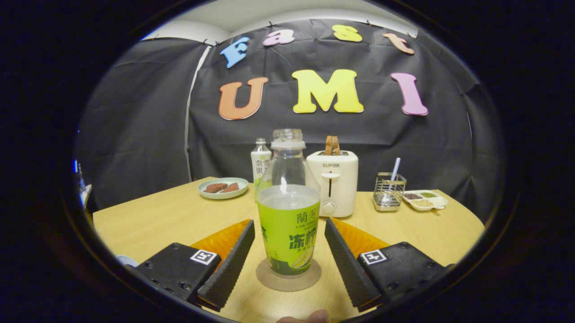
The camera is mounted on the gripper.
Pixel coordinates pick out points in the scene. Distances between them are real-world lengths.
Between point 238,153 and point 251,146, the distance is nine centimetres.
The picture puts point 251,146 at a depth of sixty-eight centimetres.
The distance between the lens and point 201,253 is six centimetres.
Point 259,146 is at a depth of thirty-eight centimetres.
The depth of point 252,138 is sixty-seven centimetres.
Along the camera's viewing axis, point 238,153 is seventy centimetres out.
